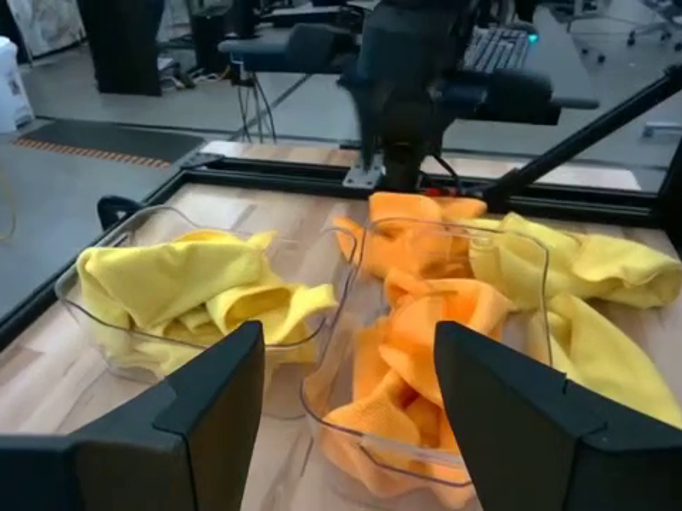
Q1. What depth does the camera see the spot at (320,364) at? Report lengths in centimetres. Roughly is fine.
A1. It's about 45 centimetres away.

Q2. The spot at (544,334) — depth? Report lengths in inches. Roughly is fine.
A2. 17 inches, roughly.

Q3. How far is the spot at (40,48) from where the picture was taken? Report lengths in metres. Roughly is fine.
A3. 4.99 metres, roughly.

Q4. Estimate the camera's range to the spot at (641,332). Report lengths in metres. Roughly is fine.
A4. It's about 0.49 metres away.

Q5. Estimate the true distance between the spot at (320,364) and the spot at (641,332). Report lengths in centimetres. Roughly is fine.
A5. I'd say 33 centimetres.

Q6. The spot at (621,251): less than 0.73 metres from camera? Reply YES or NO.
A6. YES

